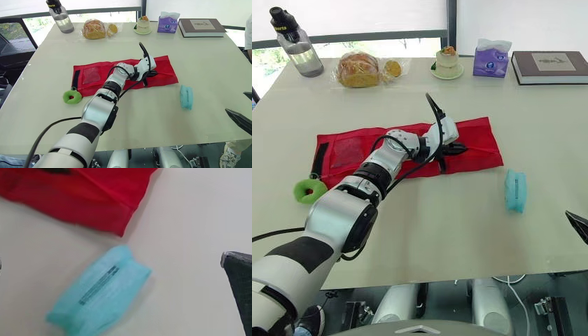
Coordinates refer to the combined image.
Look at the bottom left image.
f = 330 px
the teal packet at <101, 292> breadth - 5.1 cm
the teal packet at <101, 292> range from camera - 28.0 cm
